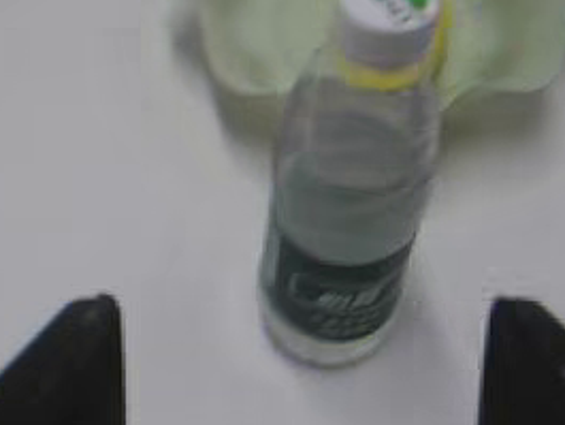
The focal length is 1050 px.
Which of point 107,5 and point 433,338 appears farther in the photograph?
point 107,5

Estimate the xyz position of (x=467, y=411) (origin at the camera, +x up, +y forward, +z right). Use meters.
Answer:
(-0.075, 0.412, 0.071)

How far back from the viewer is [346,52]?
0.307 metres

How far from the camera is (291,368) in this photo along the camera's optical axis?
420mm

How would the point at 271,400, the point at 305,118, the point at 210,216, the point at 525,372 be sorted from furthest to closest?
the point at 210,216 > the point at 271,400 > the point at 305,118 > the point at 525,372

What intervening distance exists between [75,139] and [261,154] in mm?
86

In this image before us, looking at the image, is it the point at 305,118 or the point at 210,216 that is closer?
the point at 305,118

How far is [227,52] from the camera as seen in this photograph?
1.543ft

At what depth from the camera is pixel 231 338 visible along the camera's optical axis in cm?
42.6

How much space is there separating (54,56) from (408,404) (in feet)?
0.802

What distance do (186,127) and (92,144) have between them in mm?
44

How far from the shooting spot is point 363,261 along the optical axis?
0.357m

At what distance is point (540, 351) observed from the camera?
0.343ft

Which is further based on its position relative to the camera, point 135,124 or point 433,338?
point 135,124

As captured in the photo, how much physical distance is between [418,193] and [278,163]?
49 mm

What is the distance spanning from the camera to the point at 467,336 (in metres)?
0.432

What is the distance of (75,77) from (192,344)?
160 mm

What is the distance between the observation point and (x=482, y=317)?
43.7 centimetres

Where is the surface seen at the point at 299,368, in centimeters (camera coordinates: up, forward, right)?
(-6.0, 42.0, 0.7)

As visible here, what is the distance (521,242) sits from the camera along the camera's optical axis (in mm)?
460

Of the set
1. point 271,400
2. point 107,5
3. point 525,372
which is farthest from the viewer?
point 107,5

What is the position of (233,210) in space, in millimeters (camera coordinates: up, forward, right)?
(1, 464, -22)

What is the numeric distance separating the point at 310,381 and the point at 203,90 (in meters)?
0.161
